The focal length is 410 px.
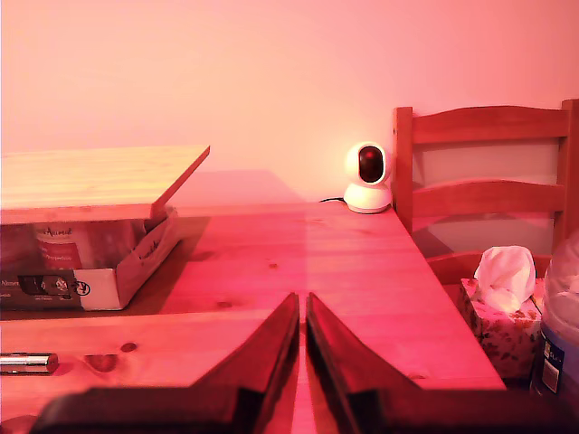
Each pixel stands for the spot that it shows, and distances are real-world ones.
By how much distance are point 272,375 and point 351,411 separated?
0.060 ft

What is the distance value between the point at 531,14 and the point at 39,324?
2.949 feet

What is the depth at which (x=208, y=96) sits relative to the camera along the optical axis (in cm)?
76.4

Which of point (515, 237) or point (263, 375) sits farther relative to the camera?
point (515, 237)

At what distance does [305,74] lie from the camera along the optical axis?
2.487ft

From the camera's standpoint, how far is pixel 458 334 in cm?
41.9

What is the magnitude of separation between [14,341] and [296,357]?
446 millimetres

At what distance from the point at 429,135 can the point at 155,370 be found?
639mm

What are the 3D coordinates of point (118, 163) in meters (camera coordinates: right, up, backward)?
(-0.250, 0.077, -0.587)

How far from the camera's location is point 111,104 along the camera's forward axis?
2.498ft

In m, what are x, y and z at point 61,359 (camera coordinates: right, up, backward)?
(-0.230, -0.141, -0.407)

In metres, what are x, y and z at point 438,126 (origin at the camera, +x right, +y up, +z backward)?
(0.274, 0.174, -0.790)

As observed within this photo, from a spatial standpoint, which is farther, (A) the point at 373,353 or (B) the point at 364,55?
(B) the point at 364,55

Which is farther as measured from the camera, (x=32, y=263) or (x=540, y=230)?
(x=540, y=230)

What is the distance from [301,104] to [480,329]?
49.9 cm

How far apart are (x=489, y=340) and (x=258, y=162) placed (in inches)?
20.33

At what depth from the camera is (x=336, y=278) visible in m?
0.540

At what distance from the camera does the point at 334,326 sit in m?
0.105

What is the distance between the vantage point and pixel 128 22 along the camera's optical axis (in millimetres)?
707

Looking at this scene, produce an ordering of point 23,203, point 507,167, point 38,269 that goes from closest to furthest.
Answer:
point 23,203
point 38,269
point 507,167

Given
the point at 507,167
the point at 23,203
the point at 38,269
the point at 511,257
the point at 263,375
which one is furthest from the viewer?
the point at 507,167

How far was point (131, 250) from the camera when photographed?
516 mm

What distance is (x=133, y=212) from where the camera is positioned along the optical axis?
41.5 centimetres
